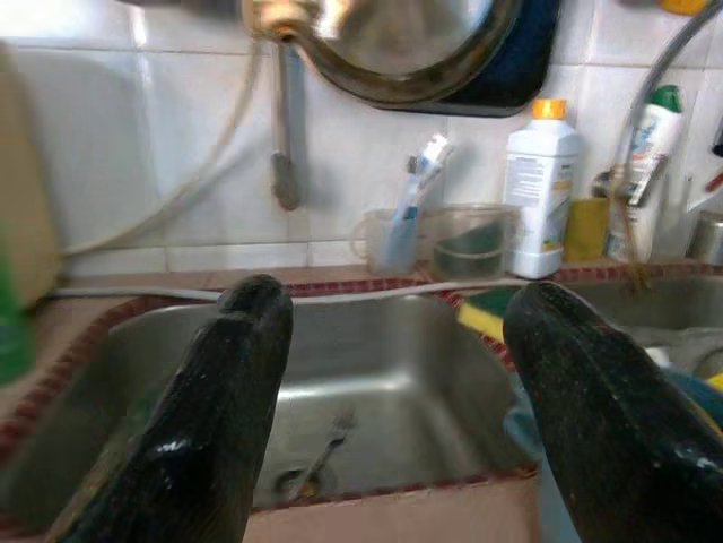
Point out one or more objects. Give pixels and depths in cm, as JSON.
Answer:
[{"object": "small utensil", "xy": [323, 458], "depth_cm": 51.7}]

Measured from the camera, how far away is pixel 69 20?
50.3 cm

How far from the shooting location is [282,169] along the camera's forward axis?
0.521 meters

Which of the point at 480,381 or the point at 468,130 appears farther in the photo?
the point at 468,130

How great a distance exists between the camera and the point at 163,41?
20.67 inches

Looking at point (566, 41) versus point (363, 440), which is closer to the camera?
point (363, 440)

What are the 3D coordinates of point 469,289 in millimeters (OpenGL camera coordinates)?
(129, -24, -570)

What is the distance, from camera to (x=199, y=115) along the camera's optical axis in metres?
0.554

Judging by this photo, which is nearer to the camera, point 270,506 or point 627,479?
point 627,479

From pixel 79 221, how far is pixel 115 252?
5.6 cm

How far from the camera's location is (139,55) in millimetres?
524

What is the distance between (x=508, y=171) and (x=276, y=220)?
0.316 metres

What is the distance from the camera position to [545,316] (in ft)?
0.295

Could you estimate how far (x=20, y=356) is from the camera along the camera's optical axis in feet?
1.236

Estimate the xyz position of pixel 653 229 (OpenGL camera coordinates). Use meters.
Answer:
(0.417, 0.059, -0.655)

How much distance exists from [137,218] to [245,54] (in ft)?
0.809

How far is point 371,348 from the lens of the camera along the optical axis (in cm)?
59.9

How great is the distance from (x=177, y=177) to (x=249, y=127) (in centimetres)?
11.1
